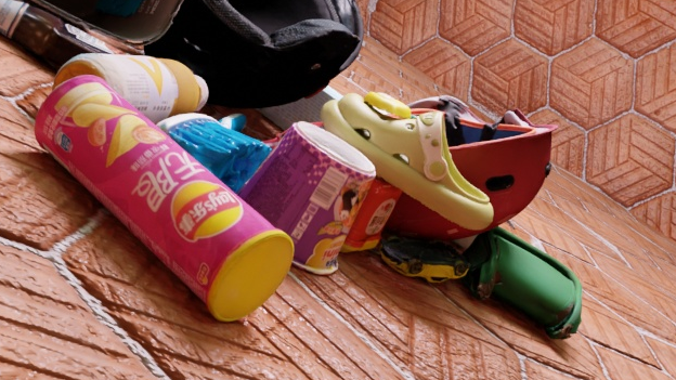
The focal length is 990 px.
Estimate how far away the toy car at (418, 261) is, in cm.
100.6
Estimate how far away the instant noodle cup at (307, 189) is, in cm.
86.4
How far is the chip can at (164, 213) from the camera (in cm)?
69.6
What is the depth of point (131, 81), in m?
0.86
